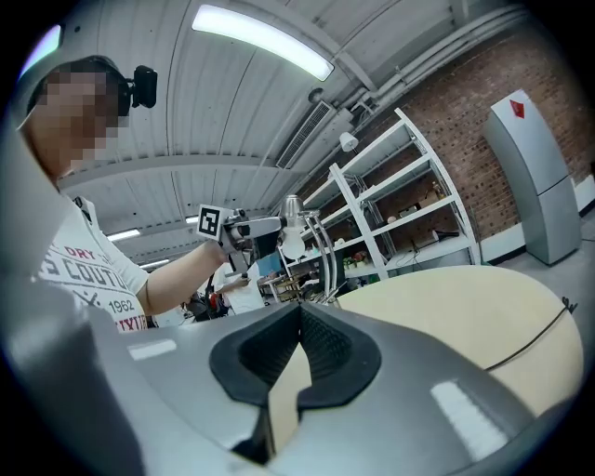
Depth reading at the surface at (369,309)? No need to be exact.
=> Maybe 0.6 m.
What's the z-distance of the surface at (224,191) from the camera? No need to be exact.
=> Approximately 2.6 m.
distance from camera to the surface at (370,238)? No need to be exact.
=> Looks like 1.4 m.
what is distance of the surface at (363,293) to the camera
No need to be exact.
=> Roughly 0.7 m from the viewpoint.
